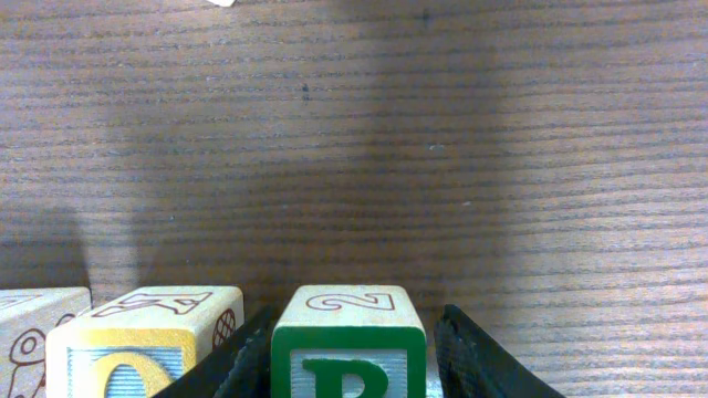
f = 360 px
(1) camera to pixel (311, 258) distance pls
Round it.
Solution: I'd estimate 4 in.
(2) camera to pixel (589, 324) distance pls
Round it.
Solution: I'd estimate 4 in.
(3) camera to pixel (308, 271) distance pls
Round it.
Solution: I'd estimate 4 in.
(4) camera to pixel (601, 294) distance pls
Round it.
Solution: I'd estimate 4 in.
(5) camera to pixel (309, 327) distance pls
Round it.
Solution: I'd estimate 3 in.
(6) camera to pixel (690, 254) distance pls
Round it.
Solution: I'd estimate 4 in.
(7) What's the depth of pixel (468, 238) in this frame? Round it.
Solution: Pixel (468, 238) sits about 4 in away.
